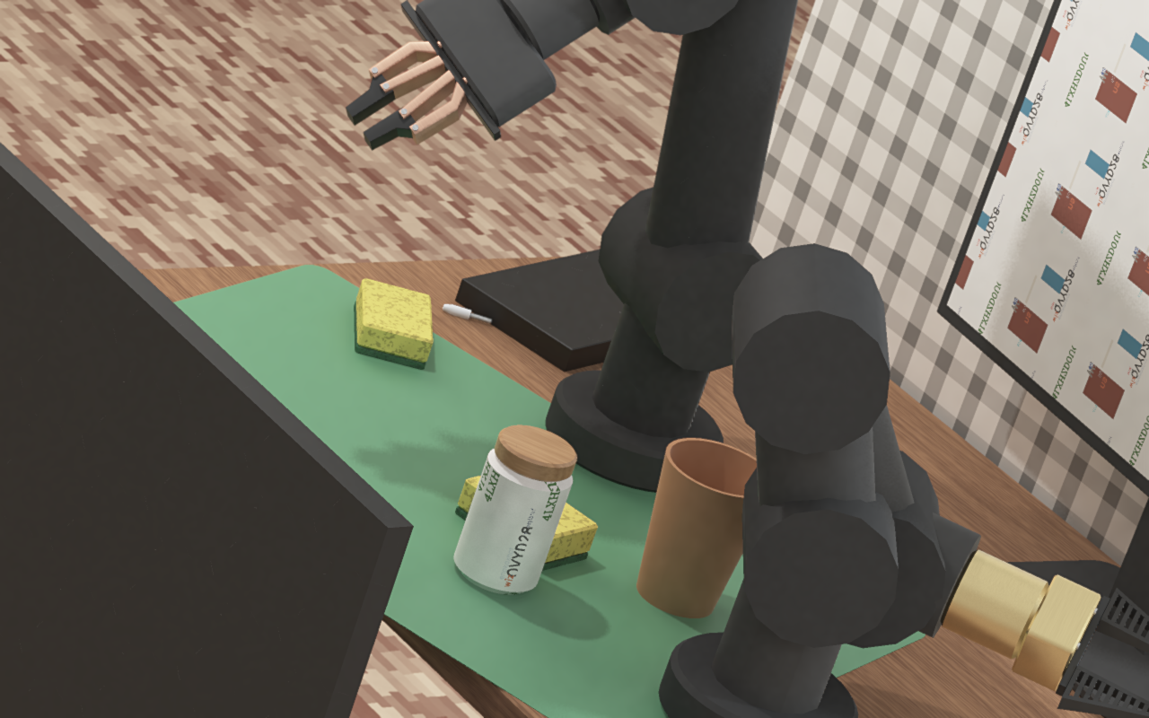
Please tell me the depth of the jar near <515, 510> as seen from the camera. Report lengths in cm.
Answer:
370
please estimate depth for the plug near <464, 313>
Report lengths in cm.
Answer:
414
how far away is the spot at pixel <968, 594> from the camera in this shot
Report lengths in cm.
Answer:
365
Is the sponge near <393, 324> less than 800 cm from the camera? Reply YES or NO.
Answer:
YES
I want to know how far the cup near <695, 527> is from the camera. Report lengths in cm.
Answer:
375
